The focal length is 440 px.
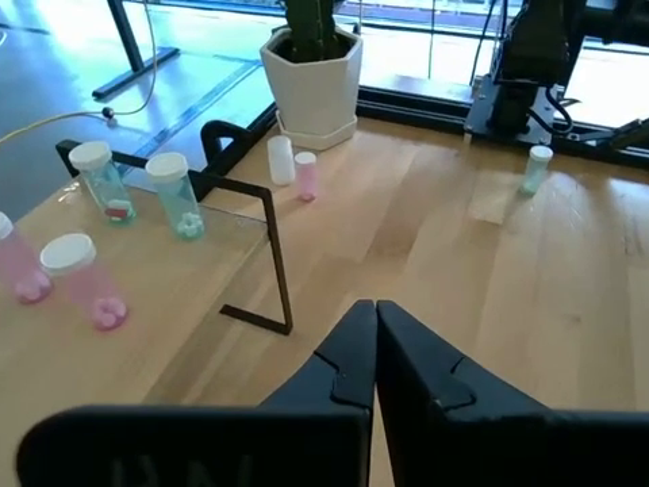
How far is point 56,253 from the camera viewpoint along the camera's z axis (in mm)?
243

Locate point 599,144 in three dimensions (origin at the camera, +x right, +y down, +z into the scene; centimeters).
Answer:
(39.7, -14.3, 61.8)

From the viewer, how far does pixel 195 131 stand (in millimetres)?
2422

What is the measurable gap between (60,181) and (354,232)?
2.049 meters

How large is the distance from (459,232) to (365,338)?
48.7cm

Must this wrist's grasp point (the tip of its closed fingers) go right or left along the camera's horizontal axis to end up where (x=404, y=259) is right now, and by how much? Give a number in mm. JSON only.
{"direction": "right", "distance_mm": 82}

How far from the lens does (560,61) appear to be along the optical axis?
0.565 meters

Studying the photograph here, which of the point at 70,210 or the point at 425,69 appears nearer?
the point at 70,210

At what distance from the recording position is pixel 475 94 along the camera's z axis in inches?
29.55

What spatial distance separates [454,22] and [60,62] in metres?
2.788

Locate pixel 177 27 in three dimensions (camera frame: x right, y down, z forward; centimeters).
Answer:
(-116.0, -170.8, 348.9)

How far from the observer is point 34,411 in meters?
0.243

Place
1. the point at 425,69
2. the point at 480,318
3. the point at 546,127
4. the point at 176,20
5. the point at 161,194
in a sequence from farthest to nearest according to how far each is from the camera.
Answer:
the point at 176,20
the point at 425,69
the point at 546,127
the point at 480,318
the point at 161,194

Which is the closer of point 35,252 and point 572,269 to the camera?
point 35,252

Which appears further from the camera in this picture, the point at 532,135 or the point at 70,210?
the point at 532,135

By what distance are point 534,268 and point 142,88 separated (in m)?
2.870

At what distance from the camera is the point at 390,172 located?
0.635 m

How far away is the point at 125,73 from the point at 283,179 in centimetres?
279.3

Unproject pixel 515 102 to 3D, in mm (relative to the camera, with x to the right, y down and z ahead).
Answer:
(278, -205, 628)

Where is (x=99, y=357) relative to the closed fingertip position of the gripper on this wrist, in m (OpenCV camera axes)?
(-0.149, 0.049, 0.157)

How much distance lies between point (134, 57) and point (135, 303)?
10.132 feet

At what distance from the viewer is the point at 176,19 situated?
11.812 ft

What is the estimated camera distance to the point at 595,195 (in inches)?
22.75

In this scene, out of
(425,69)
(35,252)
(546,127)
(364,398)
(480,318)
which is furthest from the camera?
(425,69)

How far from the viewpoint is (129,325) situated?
28.2 cm

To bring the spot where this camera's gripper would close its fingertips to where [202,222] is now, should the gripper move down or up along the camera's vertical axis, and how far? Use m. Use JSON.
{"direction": "up", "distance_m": 0.036}

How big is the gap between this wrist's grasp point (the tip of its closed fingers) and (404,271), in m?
0.397
